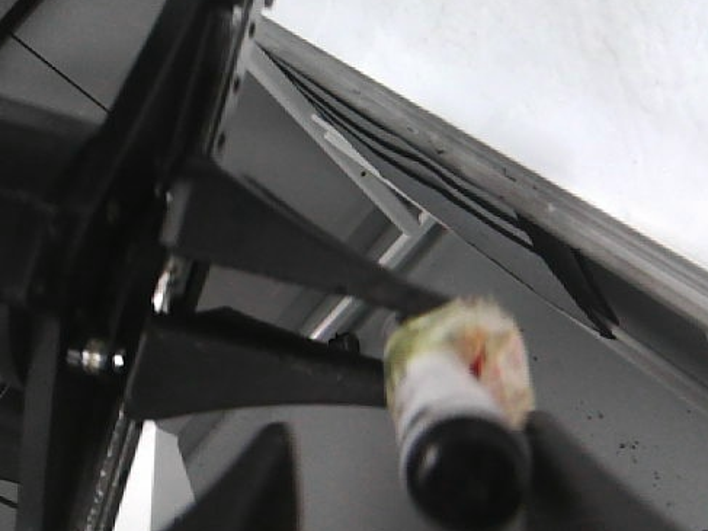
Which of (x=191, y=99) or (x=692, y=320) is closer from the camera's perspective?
(x=191, y=99)

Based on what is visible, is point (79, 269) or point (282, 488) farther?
point (79, 269)

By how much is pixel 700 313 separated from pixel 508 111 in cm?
11.4

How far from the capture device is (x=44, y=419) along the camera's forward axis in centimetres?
16.5

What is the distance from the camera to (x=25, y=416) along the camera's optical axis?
16.8 centimetres

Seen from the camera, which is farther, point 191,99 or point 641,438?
point 641,438

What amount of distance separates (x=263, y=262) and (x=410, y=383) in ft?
0.201

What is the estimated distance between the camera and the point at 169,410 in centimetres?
17.8

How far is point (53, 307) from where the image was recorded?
0.517ft

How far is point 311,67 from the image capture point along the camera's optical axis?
1.397ft

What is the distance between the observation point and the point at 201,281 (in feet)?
0.593

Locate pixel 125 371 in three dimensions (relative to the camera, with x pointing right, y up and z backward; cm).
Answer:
(-5.4, -2.5, -17.4)

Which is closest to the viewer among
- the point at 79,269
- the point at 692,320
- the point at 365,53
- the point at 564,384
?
the point at 79,269

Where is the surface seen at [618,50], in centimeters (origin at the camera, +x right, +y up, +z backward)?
(9.1, 7.4, -24.2)

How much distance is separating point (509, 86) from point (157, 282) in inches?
7.10

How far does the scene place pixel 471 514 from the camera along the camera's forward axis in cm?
9.2

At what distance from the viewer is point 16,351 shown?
0.541ft

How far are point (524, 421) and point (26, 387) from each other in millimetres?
117

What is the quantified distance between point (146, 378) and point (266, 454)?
8.5 centimetres

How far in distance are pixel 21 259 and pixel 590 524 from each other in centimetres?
12.5

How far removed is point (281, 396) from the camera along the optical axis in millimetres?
182

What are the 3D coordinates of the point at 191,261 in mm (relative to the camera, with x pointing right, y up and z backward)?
(-39, 1, -176)

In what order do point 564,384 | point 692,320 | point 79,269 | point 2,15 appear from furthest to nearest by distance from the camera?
point 564,384 > point 2,15 > point 692,320 > point 79,269
